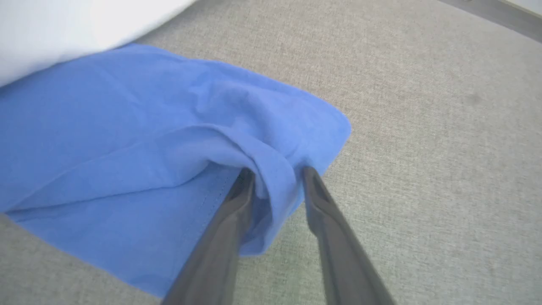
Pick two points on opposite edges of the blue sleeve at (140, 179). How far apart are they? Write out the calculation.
Actual span ≈ 13.3 cm
Endpoints: (97, 266), (200, 60)
Apparent span = √((200 − 97)² + (266 − 60)²) = 230 px
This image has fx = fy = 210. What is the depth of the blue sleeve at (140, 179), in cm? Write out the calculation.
Distance = focal length × actual span / apparent span = 210 × 13.3 / 230 = 12.1 cm
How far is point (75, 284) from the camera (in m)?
0.102
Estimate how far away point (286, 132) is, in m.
0.116
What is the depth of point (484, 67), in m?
0.186
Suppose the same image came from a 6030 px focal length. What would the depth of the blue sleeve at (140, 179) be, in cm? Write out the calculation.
Distance = focal length × actual span / apparent span = 6030 × 13.3 / 230 = 348.7 cm
